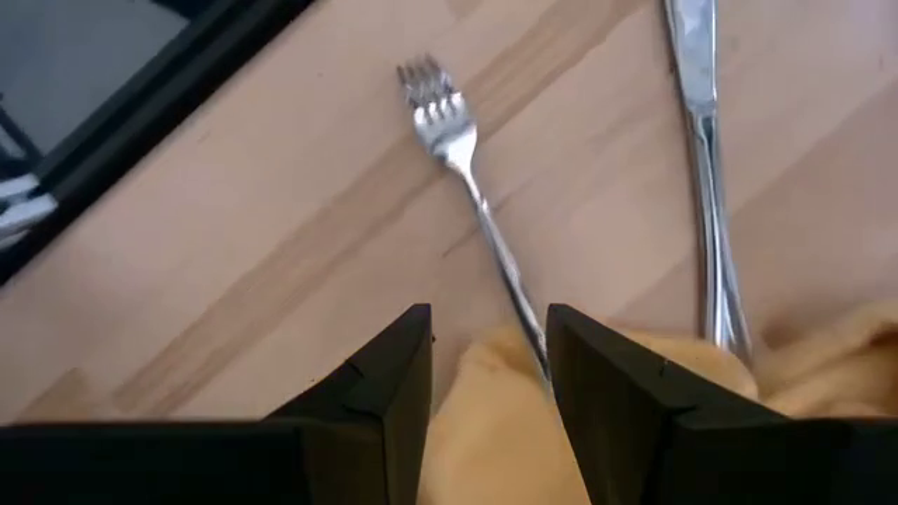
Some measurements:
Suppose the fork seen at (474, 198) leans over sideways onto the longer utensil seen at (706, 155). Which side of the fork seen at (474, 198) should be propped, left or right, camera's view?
right

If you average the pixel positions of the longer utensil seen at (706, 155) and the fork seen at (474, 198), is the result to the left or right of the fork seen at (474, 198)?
right

